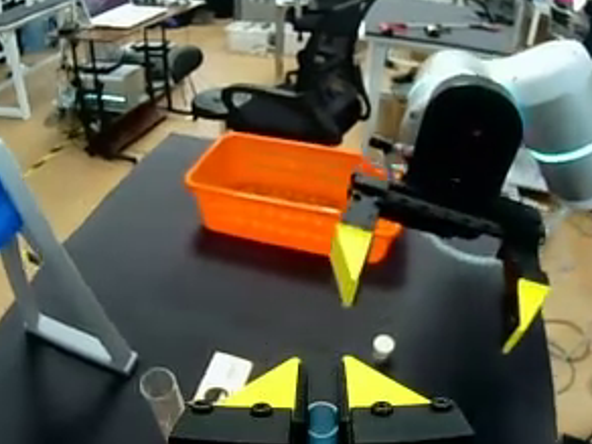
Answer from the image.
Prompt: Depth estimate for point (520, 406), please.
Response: 0.41 m

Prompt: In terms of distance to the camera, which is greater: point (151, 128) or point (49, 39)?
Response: point (49, 39)

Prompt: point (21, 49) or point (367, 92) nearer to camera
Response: point (367, 92)

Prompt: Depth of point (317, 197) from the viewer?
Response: 0.68 m

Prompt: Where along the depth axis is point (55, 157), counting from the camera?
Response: 2.24 m

